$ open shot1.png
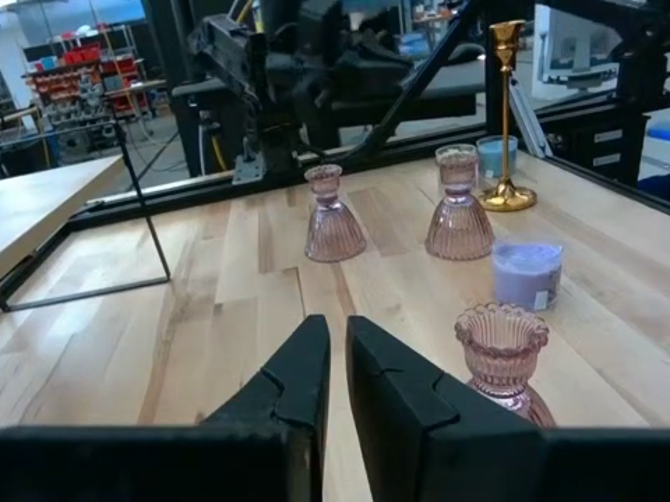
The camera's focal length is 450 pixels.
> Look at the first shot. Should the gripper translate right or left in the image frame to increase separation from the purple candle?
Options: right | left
left
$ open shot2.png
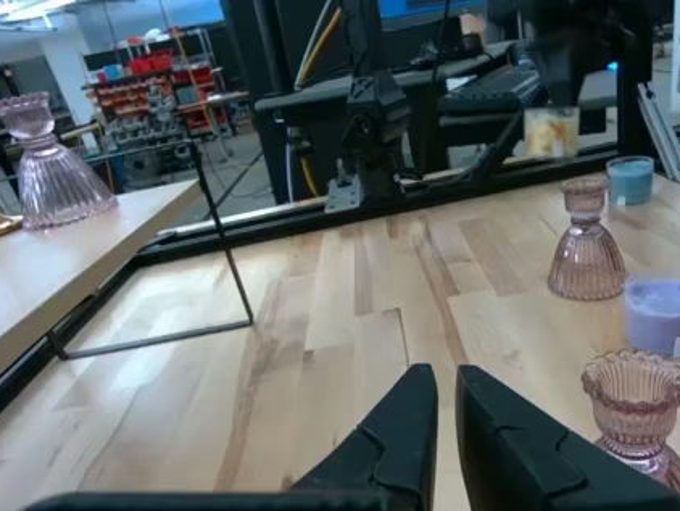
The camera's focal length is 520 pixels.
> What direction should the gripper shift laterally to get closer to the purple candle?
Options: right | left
right
